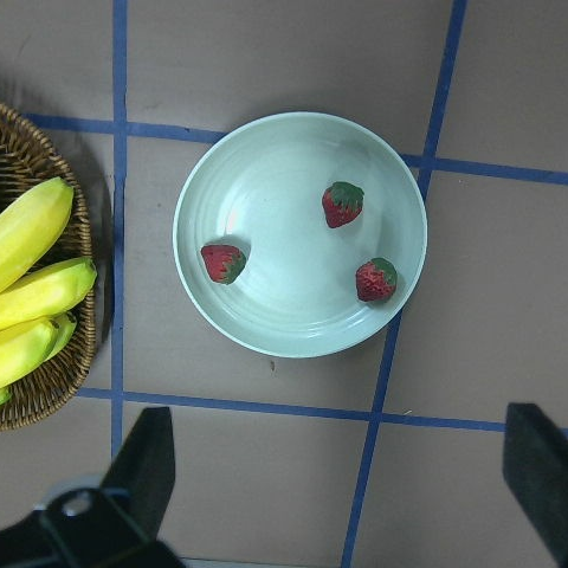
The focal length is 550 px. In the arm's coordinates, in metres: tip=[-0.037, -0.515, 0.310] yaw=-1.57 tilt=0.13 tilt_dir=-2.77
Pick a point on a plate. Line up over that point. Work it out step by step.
Plate: pixel (289, 178)
Where the gripper would land: (302, 210)
Offset right in the picture ≈ -0.010 m
Offset up in the picture ≈ 0.026 m
Picture right, in the arm's axes = (cos(yaw), sin(yaw)) = (cos(-1.57), sin(-1.57)) = (0.001, -1.000)
Picture up, in the arm's axes = (-sin(yaw), cos(yaw)) = (1.000, 0.001)
Move = offset right × picture right + offset up × picture up = -0.010 × (0.001, -1.000) + 0.026 × (1.000, 0.001) = (0.026, 0.010) m
Goal = tip + move = (-0.037, -0.515) + (0.026, 0.010) = (-0.011, -0.505) m
Distance to move = √(0.026² + 0.010²) = 0.028 m
Lined up to begin with (within 0.02 m)? 0.028 ≥ 0.02, so no
